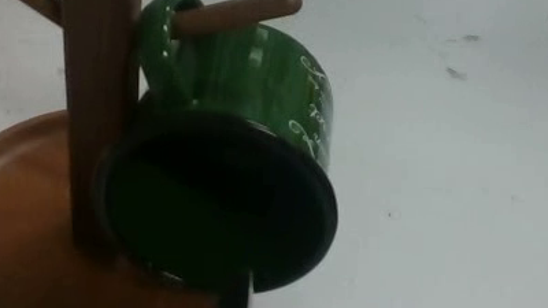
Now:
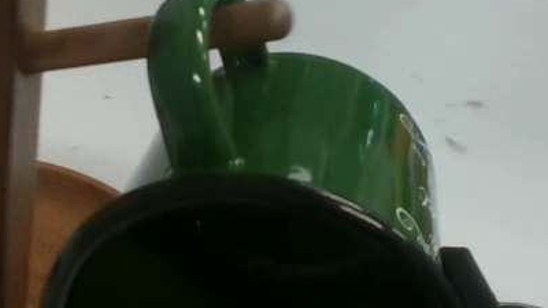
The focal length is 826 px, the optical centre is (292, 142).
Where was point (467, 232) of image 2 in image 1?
[464, 142]
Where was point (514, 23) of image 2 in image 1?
out of view
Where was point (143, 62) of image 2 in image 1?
hidden
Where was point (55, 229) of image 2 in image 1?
hidden
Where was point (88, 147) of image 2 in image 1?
hidden
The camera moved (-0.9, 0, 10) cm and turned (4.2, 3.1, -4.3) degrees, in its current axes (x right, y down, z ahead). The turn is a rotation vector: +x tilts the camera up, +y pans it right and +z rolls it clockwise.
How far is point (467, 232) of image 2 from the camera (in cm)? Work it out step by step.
Match in image 1: (464, 142)
Lens distortion: small
Without the rotation = (464, 142) rotated by (-4.2, -3.1, 4.3) degrees = (416, 213)
Parallax in x = 416 - 467 = -51 px
Pixels from centre = 416 - 292 = 124 px
Depth = (focal length * move right - pixels from centre * move ahead) / parallax = (826 * (-0.9) - 124 * 10) / (-51) = (-743.4 - 1240) / (-51) = -1983.4 / (-51) = 38.9 cm
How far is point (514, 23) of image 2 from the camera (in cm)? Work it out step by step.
Match in image 1: out of view, so can't triangulate
Depth ≈ 52.5 cm
